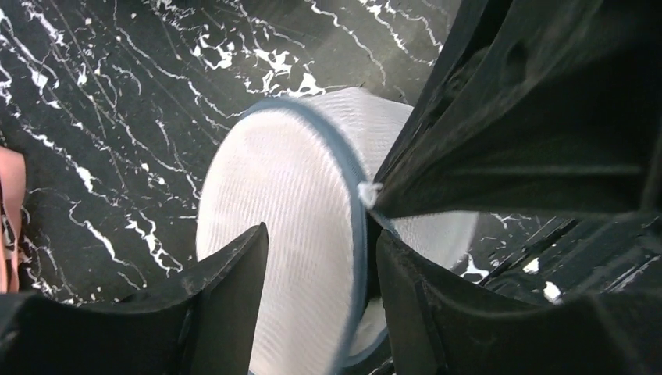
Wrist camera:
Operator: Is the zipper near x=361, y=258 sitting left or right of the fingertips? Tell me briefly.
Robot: Compared with the jaws, the zipper near x=361, y=258 is off to the right.
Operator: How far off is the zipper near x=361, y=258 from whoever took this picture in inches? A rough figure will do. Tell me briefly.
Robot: The zipper near x=361, y=258 appears at a camera distance of 5 in.
